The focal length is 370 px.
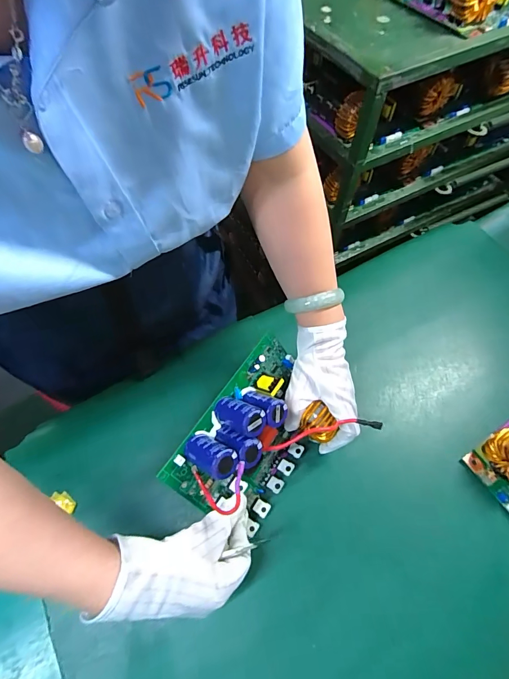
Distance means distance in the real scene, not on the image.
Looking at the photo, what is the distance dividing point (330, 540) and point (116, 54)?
1.612ft

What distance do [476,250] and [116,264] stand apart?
22.97 inches

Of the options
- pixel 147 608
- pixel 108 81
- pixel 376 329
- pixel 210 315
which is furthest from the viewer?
pixel 210 315

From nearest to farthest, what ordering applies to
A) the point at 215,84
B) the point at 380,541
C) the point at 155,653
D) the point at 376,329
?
the point at 215,84, the point at 155,653, the point at 380,541, the point at 376,329

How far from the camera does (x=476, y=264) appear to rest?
24.05 inches

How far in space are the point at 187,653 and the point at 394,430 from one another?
13.49 inches

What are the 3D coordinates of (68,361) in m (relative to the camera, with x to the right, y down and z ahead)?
(-0.253, 0.030, 0.500)

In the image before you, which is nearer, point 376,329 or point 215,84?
point 215,84

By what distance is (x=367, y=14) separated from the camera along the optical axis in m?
0.55

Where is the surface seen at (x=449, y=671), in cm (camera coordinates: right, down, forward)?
(20.1, 34.4, 37.9)

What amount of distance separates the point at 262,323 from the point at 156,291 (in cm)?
17.1

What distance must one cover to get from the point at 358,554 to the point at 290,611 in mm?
99

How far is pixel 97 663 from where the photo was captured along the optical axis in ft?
1.21

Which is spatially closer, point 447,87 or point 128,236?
point 128,236

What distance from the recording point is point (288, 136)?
0.32 meters

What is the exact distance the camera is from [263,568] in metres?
0.42

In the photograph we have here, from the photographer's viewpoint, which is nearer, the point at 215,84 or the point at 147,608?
the point at 215,84

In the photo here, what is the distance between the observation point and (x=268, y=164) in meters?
0.35

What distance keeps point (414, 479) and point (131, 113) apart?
48.1 cm

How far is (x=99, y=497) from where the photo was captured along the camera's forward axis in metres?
0.46

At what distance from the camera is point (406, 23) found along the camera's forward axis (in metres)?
0.54

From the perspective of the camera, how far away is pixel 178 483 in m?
0.37

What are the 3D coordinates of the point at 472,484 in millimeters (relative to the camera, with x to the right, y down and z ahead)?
(268, 178, 449)
